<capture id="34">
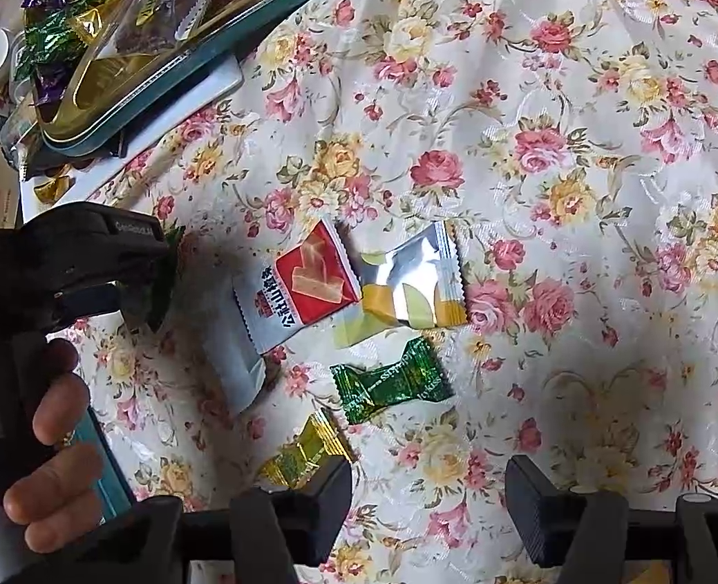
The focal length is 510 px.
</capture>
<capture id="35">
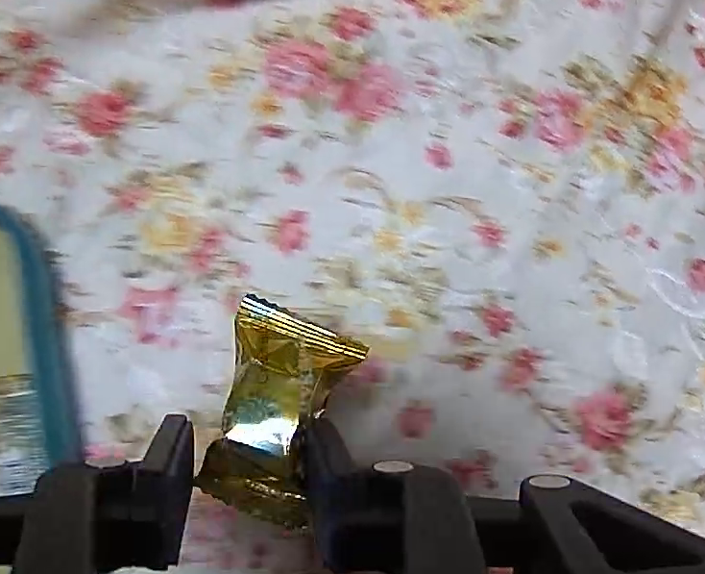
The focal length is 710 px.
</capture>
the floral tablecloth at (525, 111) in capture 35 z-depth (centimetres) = 27
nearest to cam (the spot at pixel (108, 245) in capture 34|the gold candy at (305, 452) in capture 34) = spot at pixel (108, 245) in capture 34
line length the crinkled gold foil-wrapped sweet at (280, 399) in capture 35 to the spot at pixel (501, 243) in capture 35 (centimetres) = 14
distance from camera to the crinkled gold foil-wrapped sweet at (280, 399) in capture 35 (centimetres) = 14
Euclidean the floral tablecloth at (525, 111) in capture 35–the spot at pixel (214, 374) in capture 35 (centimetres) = 15
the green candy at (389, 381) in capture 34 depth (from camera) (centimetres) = 25
